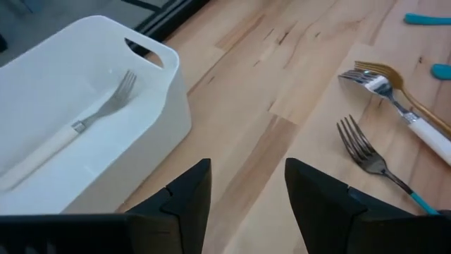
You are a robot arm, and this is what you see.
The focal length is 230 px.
### In the picture, would the blue handle at pixel [414, 18] be moved right or left to get to the white bin at pixel [61, 78]?
Left

### The direction from the white bin at pixel [61, 78] to the blue handle at pixel [414, 18] in the image: down or up?
Up

